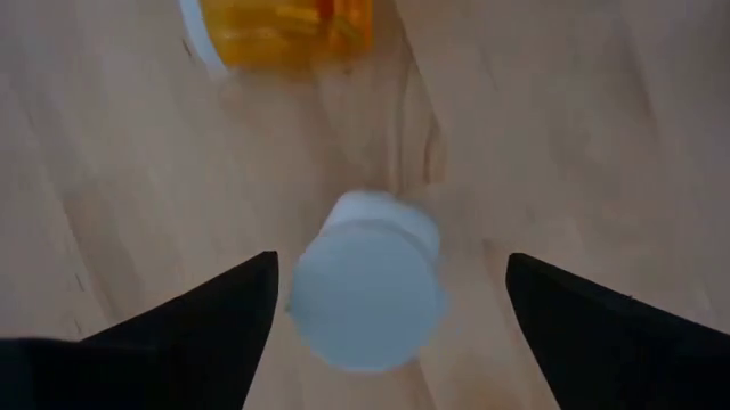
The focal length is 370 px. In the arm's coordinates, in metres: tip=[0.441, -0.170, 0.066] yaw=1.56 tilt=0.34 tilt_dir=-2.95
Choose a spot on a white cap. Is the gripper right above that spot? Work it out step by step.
White cap: at (367, 285)
Where the gripper would land: (401, 273)
Offset right in the image ≈ -0.009 m
Offset up in the image ≈ 0.001 m
Image right, in the arm's axes = (cos(yaw), sin(yaw)) = (cos(1.56), sin(1.56)) = (0.011, 1.000)
Image up, in the arm's axes = (-sin(yaw), cos(yaw)) = (-1.000, 0.011)
Move = offset right × image right + offset up × image up = -0.009 × (0.011, 1.000) + 0.001 × (-1.000, 0.011) = (-0.001, -0.009) m
Target = tip + move = (0.441, -0.170) + (-0.001, -0.009) = (0.440, -0.179) m
Length of the move = √((-0.001)² + (-0.009)²) = 0.009 m
Lined up (within 0.02 m)? 0.009 < 0.02, so yes
